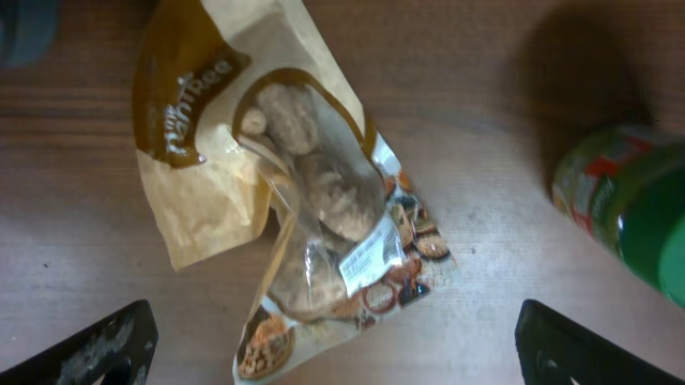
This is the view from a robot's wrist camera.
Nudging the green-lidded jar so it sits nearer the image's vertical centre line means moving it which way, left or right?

left

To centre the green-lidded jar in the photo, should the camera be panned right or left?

right

